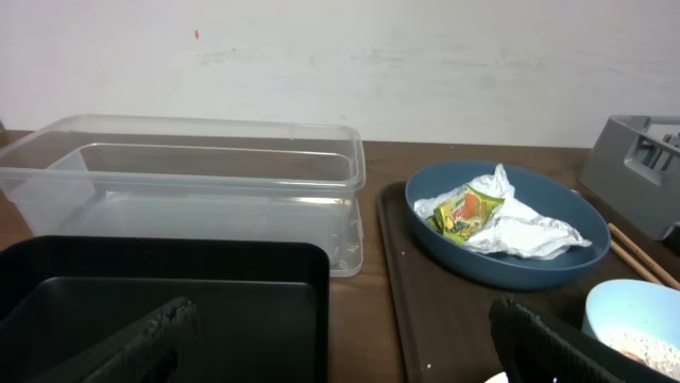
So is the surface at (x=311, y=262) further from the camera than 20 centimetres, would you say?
yes

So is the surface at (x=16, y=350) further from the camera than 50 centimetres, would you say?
no

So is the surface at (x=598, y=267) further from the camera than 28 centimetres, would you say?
yes

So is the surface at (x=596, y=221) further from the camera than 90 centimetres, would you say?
no

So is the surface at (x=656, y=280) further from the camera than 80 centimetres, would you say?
no

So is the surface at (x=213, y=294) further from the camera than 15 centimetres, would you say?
yes

